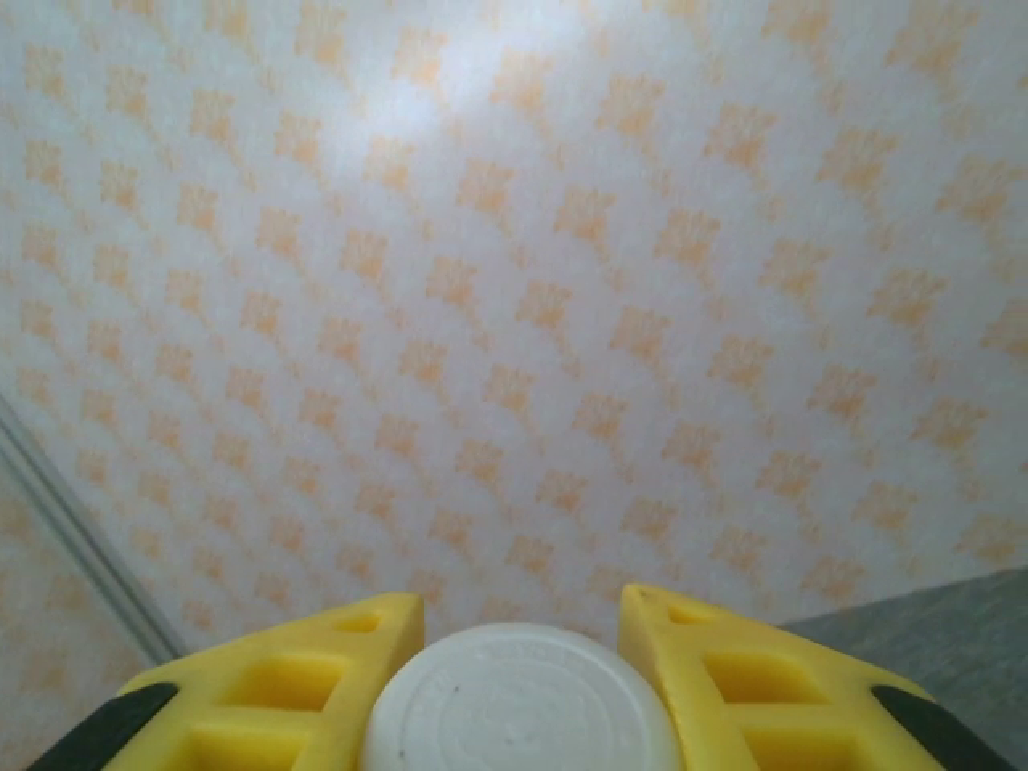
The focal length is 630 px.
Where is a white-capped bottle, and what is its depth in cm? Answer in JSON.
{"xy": [518, 707], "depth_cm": 6.4}
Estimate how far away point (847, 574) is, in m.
0.62
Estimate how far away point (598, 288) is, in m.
0.58
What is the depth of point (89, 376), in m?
0.76
